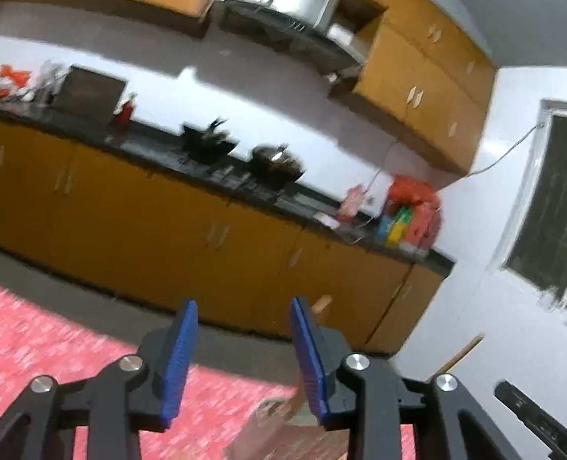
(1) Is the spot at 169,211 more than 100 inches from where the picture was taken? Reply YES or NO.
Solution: NO
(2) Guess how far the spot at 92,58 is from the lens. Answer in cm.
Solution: 137.7
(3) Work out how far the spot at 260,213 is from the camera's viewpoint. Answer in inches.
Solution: 55.0
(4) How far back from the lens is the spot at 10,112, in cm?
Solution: 89.5
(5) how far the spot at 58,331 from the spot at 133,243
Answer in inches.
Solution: 40.5
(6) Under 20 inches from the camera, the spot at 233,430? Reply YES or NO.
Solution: YES
